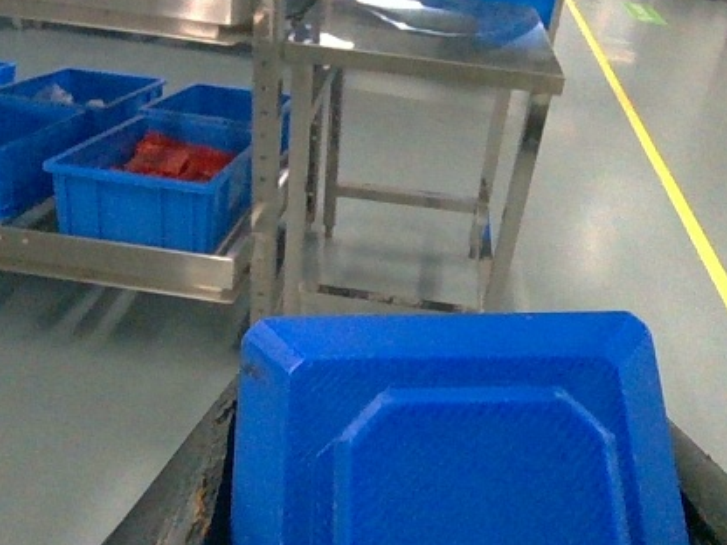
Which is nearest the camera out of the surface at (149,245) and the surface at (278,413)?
The surface at (278,413)
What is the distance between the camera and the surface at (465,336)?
Approximately 2.8 inches
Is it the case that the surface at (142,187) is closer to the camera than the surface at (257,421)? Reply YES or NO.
NO
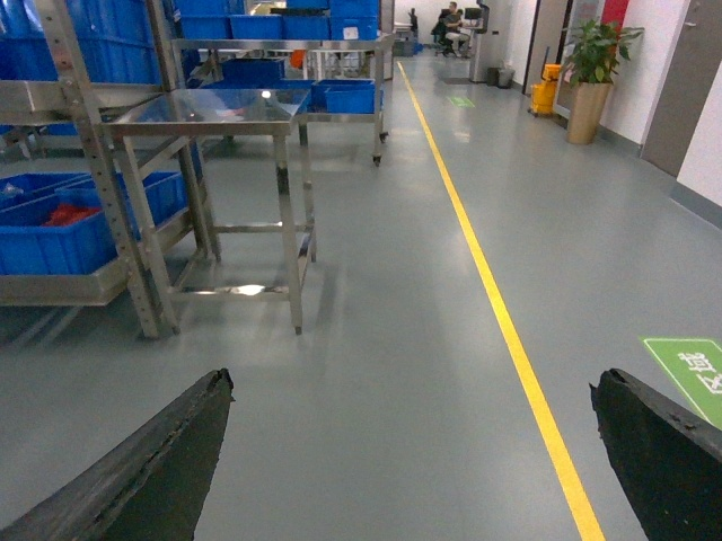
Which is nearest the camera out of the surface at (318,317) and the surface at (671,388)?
The surface at (671,388)
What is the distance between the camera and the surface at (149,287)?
Approximately 62.8 inches
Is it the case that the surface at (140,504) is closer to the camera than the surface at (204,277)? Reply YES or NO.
YES
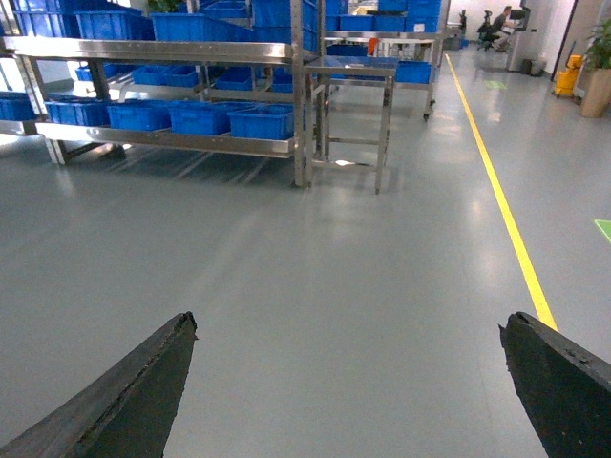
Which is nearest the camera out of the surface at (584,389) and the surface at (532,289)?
The surface at (584,389)
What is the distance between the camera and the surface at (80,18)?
Approximately 88.7 inches
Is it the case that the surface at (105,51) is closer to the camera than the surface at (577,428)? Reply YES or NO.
NO
